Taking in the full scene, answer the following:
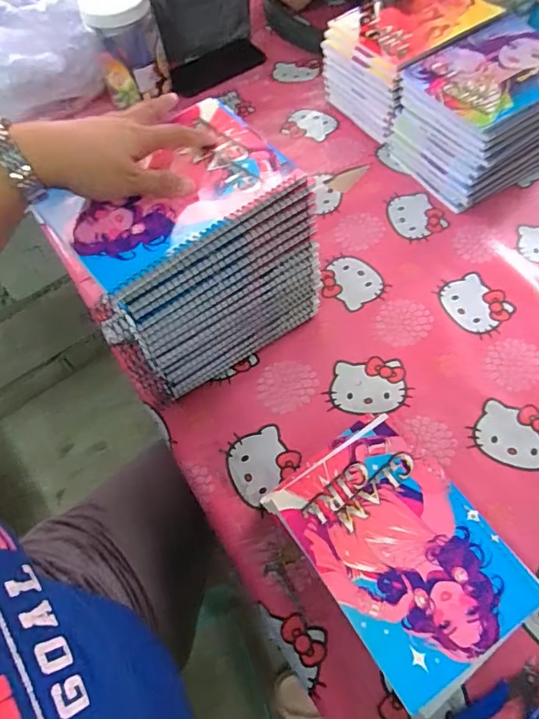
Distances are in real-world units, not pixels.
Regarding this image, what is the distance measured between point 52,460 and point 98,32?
98.5cm

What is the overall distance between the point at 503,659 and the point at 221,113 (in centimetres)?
55.5

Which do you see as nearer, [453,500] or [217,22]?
[453,500]

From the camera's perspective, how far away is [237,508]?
48.6cm

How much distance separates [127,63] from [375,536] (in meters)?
0.751

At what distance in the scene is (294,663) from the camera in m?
0.427

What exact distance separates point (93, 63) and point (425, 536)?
78.9 centimetres

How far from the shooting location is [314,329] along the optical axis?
57.9 cm

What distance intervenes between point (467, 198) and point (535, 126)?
11.0 cm

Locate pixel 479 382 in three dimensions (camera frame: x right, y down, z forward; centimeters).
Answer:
(23.1, 2.6, 52.8)

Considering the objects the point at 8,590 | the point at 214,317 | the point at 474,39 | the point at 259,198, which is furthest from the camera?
the point at 474,39

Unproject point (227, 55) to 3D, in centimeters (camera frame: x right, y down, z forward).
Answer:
(-7.4, -54.0, 87.5)

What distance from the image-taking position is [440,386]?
0.531m

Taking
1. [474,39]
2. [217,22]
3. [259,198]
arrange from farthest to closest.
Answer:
[217,22]
[474,39]
[259,198]

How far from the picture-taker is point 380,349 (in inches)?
22.03

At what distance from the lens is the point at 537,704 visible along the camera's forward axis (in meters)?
0.380

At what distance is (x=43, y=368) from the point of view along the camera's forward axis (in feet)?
4.348

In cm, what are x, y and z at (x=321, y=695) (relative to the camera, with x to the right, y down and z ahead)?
(4.4, 28.2, 40.5)

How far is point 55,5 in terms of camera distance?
675 millimetres

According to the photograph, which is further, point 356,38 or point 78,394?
point 78,394

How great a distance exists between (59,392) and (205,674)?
800 mm

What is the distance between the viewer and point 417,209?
65.6cm

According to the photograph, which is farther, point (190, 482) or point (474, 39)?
point (474, 39)
